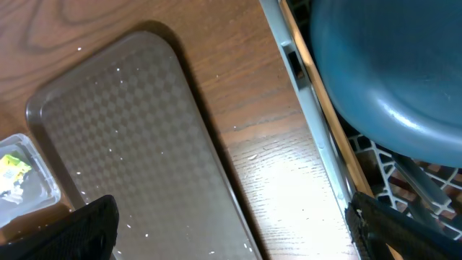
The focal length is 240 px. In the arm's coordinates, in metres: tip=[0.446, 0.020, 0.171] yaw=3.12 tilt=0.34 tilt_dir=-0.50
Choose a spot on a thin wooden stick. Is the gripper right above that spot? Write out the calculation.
Thin wooden stick: pixel (338, 131)
Going straight down, the gripper lands at: (278, 118)
Error right in the picture ~ 0.053 m
Error up in the picture ~ 0.010 m (measured parallel to the ground, though from here the point appears below the landing spot)
Picture right, in the arm's axes = (cos(yaw), sin(yaw)) = (cos(3.12), sin(3.12)) = (-1.000, 0.022)
Picture up, in the arm's axes = (-sin(yaw), cos(yaw)) = (-0.022, -1.000)
Move = error right * picture right + error up * picture up = 0.053 * (-1.000, 0.022) + 0.010 * (-0.022, -1.000) = (-0.053, -0.009) m
Goal = tip + move = (0.446, 0.020) + (-0.053, -0.009) = (0.393, 0.011) m
Distance to move = sqrt((-0.053)**2 + (-0.009)**2) = 0.054 m
Lined up (within 0.02 m)? 0.054 >= 0.02, so no
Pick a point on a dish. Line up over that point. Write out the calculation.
Dish: pixel (390, 80)
Going straight down, the gripper lands at: (278, 118)
Error right in the picture ~ 0.073 m
Error up in the picture ~ 0.050 m
Picture right, in the arm's axes = (cos(yaw), sin(yaw)) = (cos(3.12), sin(3.12)) = (-1.000, 0.022)
Picture up, in the arm's axes = (-sin(yaw), cos(yaw)) = (-0.022, -1.000)
Move = error right * picture right + error up * picture up = 0.073 * (-1.000, 0.022) + 0.050 * (-0.022, -1.000) = (-0.074, -0.048) m
Goal = tip + move = (0.446, 0.020) + (-0.074, -0.048) = (0.372, -0.028) m
Distance to move = sqrt((-0.074)**2 + (-0.048)**2) = 0.088 m
Lined up before the move (within 0.02 m)? 0.088 >= 0.02, so no
